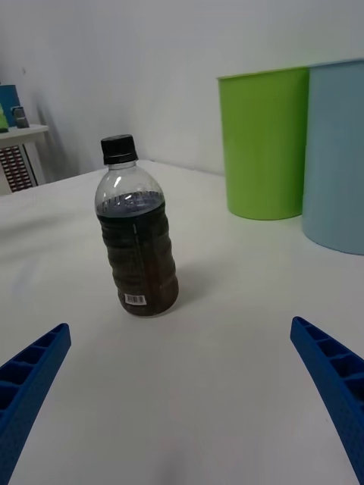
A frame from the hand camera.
Guess the length of the bottle at [138, 235]. [inches] A rough figure will do. Tell me briefly.
Looks like 7 in.
For a 4.5 in opening, is the bottle at [138, 235] narrow enough? (Y/N)
Y
